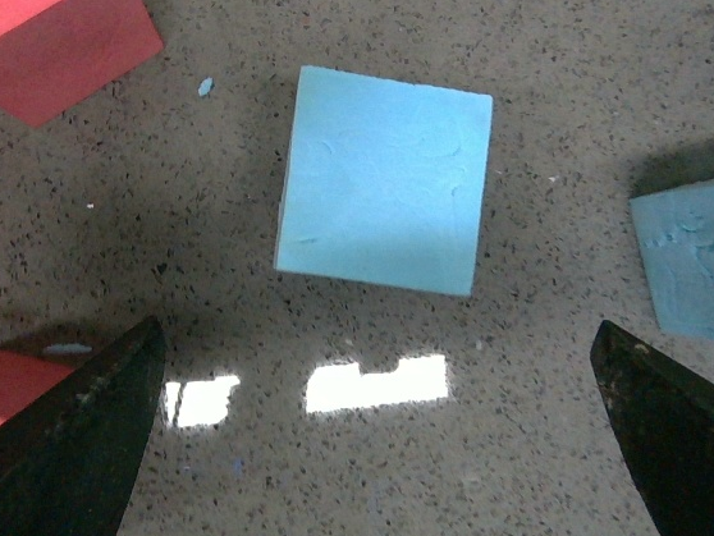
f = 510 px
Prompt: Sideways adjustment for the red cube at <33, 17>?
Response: Left by 9.0 centimeters

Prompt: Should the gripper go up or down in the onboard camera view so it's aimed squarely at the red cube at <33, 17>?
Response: Up

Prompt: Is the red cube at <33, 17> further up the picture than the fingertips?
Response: Yes

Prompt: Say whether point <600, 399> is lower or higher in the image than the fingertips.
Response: Lower

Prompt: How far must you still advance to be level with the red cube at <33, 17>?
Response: 7.2 centimeters

